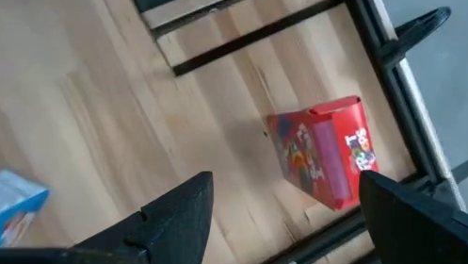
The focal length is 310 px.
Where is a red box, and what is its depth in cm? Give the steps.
Location: (321, 134)
Endpoints: (313, 106), (338, 208)
Apparent size = √((338 - 313)² + (208 - 106)²) = 105 px
Actual size ≈ 7.3 cm
Distance = focal length × actual size / apparent size = 310 × 7.3 / 105 = 21.6 cm
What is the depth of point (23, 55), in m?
0.275
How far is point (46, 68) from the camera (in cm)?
27.9
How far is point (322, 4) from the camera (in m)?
0.331
